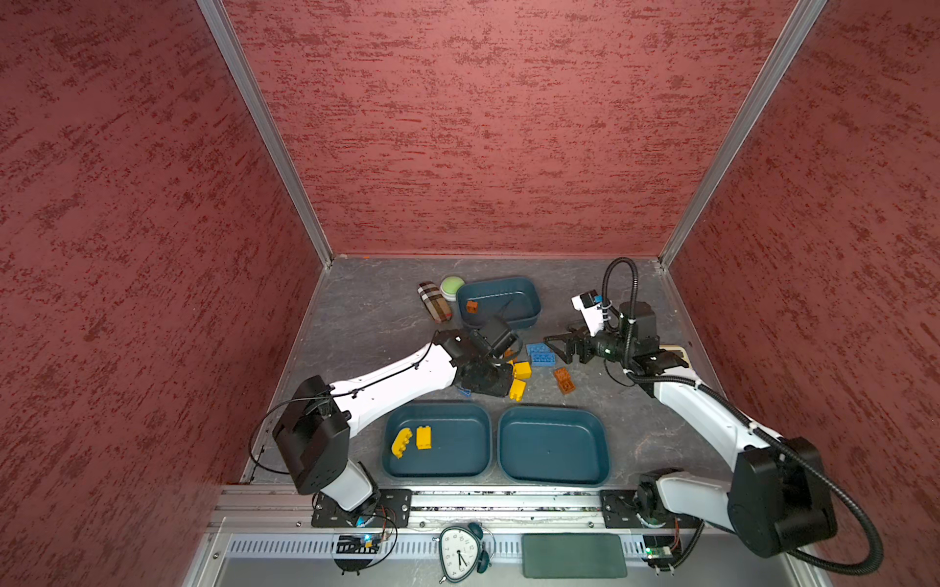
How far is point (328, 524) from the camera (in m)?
0.727
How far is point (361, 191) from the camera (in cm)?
108.3
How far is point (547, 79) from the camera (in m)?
0.830
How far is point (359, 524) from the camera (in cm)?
67.0
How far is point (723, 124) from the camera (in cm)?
93.6
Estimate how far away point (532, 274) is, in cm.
121.0
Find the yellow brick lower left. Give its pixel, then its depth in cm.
(424, 434), 83.2 cm
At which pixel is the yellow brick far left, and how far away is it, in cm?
(399, 442), 81.2 cm
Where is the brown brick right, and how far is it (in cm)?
(565, 378), 94.2 cm
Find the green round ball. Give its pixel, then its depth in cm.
(448, 287), 112.2 cm
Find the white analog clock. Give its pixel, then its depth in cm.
(459, 551), 66.9 cm
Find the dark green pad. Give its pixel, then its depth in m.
(545, 556), 0.680 m
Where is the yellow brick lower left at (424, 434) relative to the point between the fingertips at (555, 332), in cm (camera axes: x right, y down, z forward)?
-30.8, 23.8, -0.5
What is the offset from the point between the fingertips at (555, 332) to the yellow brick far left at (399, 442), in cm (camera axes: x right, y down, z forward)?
-36.2, 25.0, -2.5
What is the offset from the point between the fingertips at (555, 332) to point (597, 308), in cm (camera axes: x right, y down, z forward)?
6.8, -6.0, -9.2
